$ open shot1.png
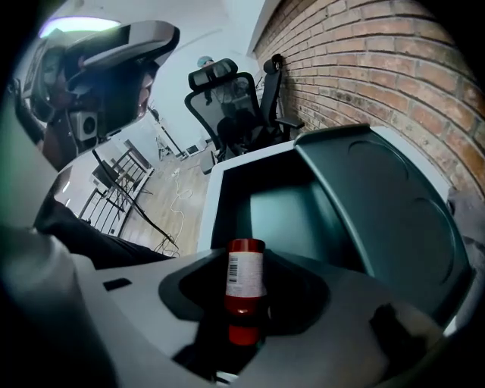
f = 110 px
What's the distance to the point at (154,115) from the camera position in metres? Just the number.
2.03

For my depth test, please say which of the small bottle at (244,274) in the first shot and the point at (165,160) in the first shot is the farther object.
point at (165,160) in the first shot

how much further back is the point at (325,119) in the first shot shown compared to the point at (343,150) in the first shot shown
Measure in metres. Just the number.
0.44

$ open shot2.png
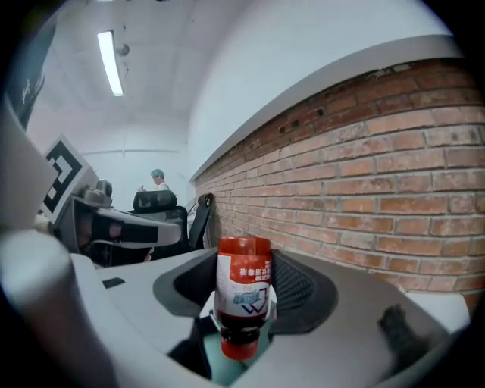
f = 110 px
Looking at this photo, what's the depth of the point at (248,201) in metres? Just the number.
0.76

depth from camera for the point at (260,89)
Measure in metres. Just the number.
0.40

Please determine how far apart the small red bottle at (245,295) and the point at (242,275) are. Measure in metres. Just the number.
0.02

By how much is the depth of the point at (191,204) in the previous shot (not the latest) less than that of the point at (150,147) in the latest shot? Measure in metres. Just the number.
0.56

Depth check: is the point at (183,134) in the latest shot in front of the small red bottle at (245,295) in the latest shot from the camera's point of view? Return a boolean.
false

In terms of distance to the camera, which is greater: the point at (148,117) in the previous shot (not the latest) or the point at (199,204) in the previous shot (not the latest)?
point at (148,117) in the previous shot (not the latest)

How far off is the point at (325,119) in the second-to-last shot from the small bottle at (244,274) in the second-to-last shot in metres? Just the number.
0.86

